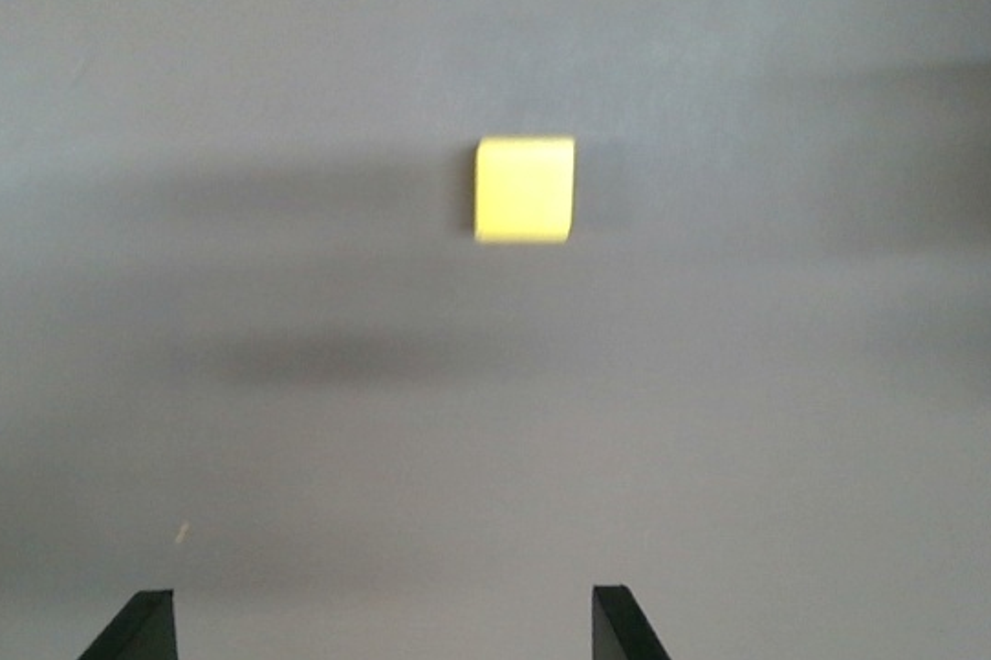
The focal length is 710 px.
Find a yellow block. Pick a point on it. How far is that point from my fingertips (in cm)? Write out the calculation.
Where the fingertips would meet: at (384, 600), depth ~ 16.4 cm
Yellow block: at (522, 173), depth ~ 36.6 cm
Forward = object depth - fingertip depth = 36.6 - 16.4 = 20.2 cm
Right of the fingertips ~ 5.8 cm
Down from the fingertips ~ -14.7 cm
Straight-line distance = sqrt(forward**2 + right**2 + down**2) = sqrt(20.2**2 + 5.8**2 + (-14.7)**2) = 25.6 cm
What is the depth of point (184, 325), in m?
0.443
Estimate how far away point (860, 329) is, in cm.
42.3
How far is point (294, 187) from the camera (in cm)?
41.8
